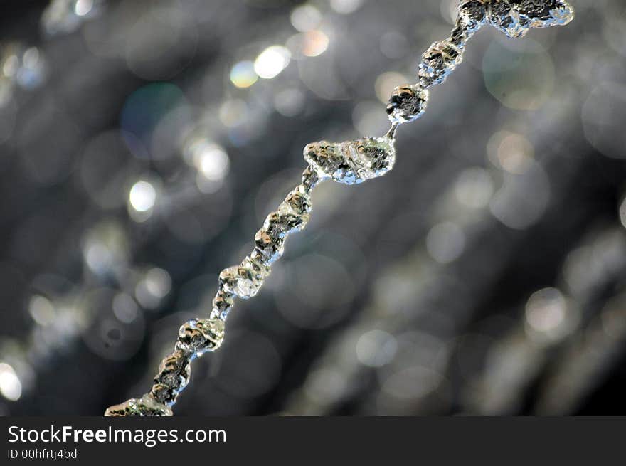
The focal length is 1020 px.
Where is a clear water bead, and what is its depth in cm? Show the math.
Location: (352, 159)
Opposite edges: (306, 161), (395, 157)
Size in the image = sqrt((395 - 306)^2 + (161 - 157)^2) = 89 px
Actual size ≈ 1.3 cm
Depth = focal length * actual size / size in the image = 1020 * 1.3 / 89 = 14.9 cm
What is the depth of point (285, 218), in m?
0.153
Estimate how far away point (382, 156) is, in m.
0.149
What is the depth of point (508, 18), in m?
0.145
